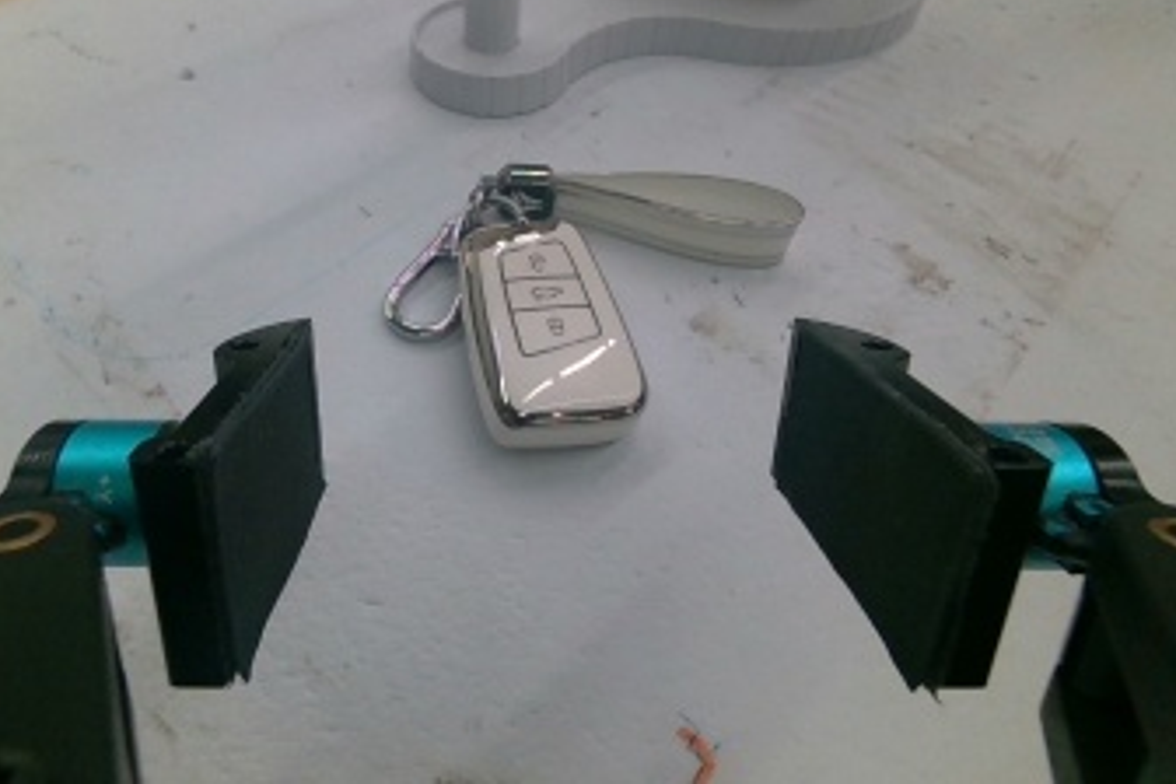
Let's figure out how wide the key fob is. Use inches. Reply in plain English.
Probably around 1.5 inches.
